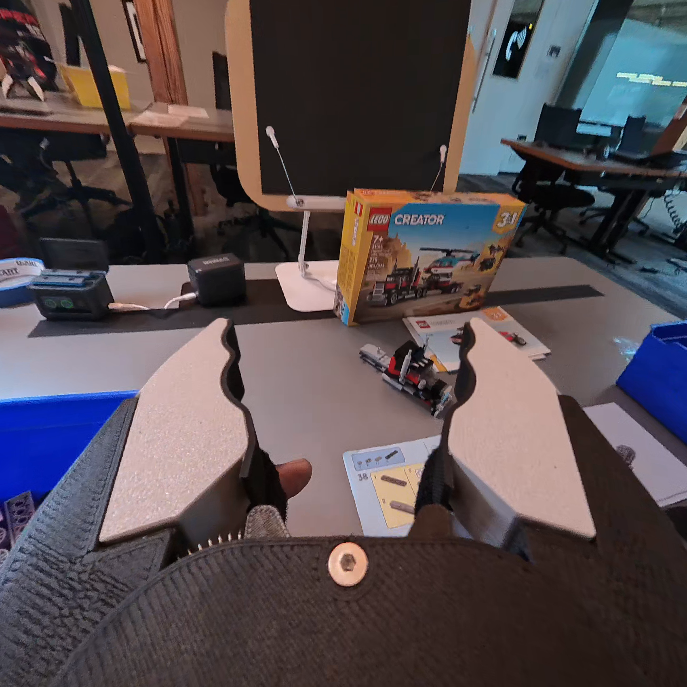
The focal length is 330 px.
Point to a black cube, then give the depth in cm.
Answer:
(216, 281), 49.3 cm

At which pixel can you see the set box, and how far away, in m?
(425, 254), 0.466 m

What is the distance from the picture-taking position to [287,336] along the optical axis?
1.569 feet

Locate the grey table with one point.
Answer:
(320, 372)

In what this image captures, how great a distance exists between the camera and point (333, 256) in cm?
229.4

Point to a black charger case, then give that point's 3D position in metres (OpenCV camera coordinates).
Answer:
(70, 296), at (-0.349, -0.060, 0.427)

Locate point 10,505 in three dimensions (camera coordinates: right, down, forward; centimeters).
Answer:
(-26.2, 12.8, 26.5)

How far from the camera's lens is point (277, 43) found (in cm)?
38.2

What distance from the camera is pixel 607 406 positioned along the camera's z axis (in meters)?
0.435

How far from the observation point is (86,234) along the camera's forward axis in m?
2.067

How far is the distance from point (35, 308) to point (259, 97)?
41.5 cm

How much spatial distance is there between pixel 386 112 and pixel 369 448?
0.443 m

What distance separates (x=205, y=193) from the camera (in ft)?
8.911

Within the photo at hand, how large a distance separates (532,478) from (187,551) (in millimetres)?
68

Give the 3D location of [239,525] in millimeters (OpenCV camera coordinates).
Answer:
(-23, 40, 73)

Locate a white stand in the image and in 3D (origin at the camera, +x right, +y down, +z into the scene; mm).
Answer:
(305, 288), at (-65, -97, 578)

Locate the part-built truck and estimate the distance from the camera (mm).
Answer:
(410, 374), 392 mm

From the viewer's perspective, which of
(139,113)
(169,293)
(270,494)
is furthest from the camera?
(139,113)

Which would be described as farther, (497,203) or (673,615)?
(497,203)

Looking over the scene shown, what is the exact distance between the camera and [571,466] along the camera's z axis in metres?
0.067

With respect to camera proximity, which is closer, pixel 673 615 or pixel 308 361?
pixel 673 615

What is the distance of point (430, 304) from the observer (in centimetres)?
53.9

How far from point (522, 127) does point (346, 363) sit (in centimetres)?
594.4
